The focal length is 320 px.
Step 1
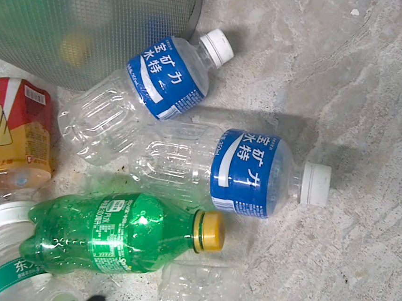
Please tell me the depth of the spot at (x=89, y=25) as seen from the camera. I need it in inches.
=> 10.6
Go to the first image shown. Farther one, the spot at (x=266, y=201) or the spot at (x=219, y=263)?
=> spot at (x=219, y=263)
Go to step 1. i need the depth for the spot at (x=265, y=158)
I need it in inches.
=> 9.0
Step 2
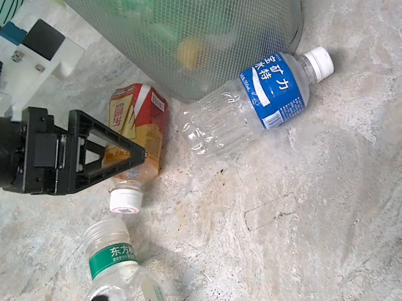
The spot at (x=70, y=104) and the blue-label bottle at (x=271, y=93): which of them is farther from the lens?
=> spot at (x=70, y=104)
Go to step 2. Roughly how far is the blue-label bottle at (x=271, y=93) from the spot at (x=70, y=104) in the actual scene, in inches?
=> 13.6
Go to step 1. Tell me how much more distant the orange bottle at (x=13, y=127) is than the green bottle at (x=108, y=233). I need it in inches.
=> 2.8
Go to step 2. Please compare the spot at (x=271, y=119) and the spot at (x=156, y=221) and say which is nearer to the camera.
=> spot at (x=271, y=119)
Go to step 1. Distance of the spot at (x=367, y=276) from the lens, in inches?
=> 9.5
